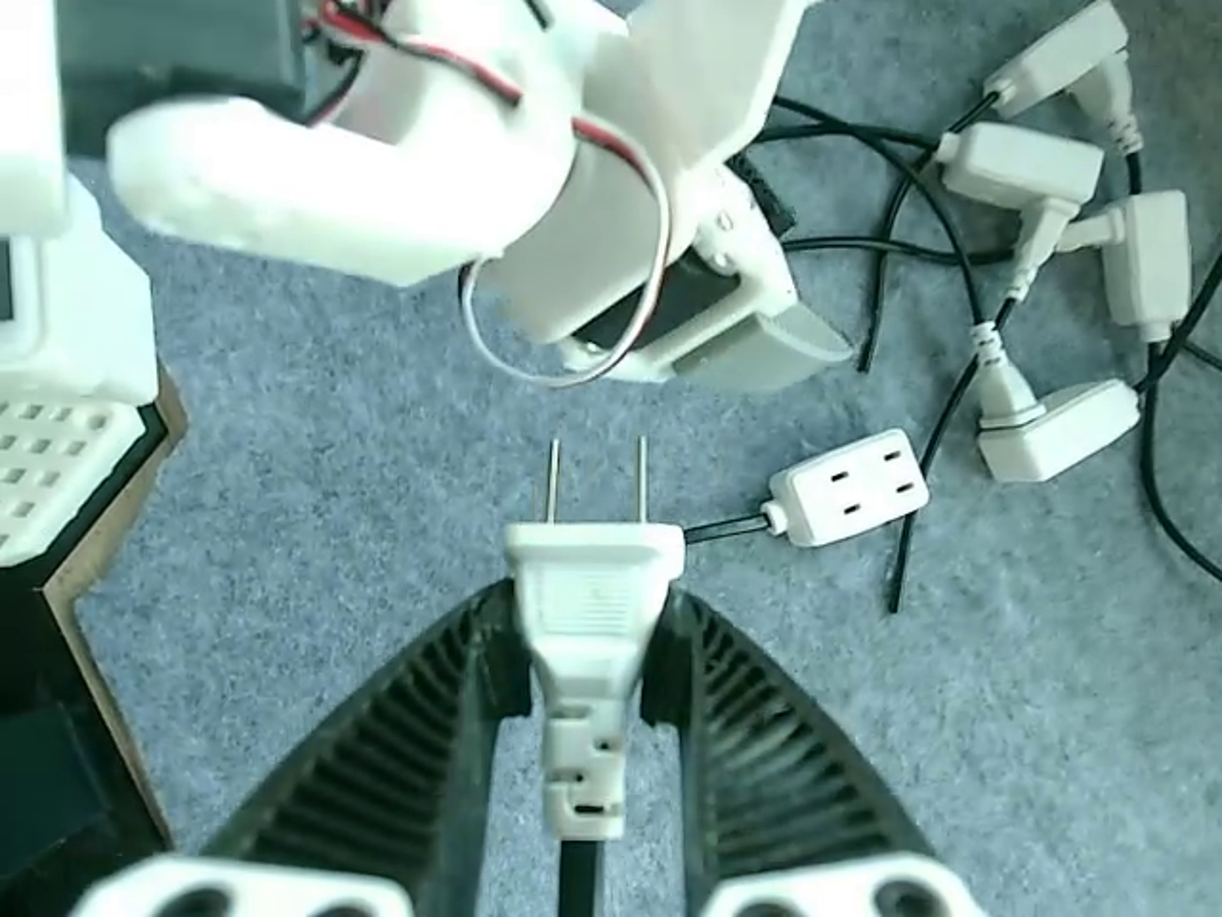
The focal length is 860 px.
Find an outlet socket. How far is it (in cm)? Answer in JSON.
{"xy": [848, 488], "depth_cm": 28.9}
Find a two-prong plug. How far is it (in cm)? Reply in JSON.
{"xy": [589, 574], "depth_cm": 12.1}
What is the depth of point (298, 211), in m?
0.10
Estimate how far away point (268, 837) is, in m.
0.08
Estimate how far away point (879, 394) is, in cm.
32.0
